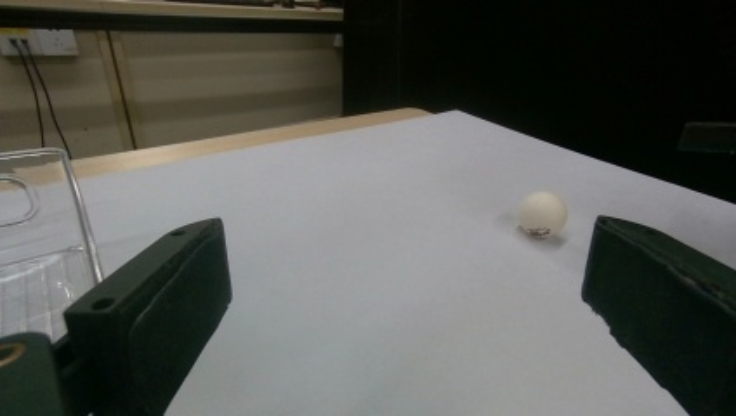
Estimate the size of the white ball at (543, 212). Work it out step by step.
Actual size ≈ 3.9 cm
Endpoints: (543, 191), (543, 236)
Size in the image = 236 - 191 = 45 px
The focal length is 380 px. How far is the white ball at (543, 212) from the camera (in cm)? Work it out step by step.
Distance from the camera = focal length × actual size / size in the image = 380 × 3.9 / 45 = 32.9 cm
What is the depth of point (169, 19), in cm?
119.2
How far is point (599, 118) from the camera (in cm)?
84.5
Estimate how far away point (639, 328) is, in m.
0.069
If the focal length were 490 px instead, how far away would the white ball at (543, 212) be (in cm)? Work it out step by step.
Distance from the camera = focal length × actual size / size in the image = 490 × 3.9 / 45 = 42.5 cm
